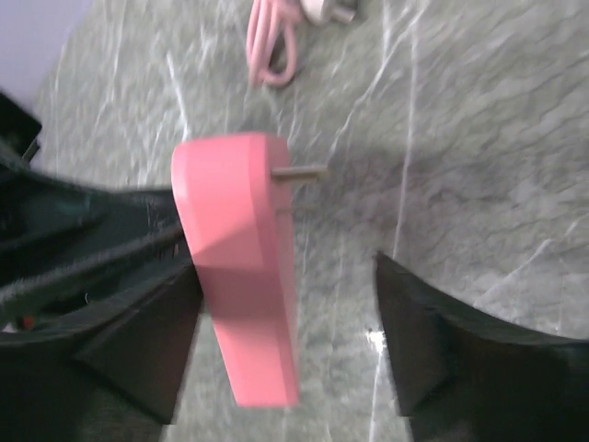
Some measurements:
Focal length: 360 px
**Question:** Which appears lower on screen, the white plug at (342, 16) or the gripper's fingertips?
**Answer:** The gripper's fingertips are lower in the image.

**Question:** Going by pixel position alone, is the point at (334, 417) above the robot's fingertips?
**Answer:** No.

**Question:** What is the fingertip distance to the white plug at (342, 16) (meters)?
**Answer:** Something like 0.190 meters.

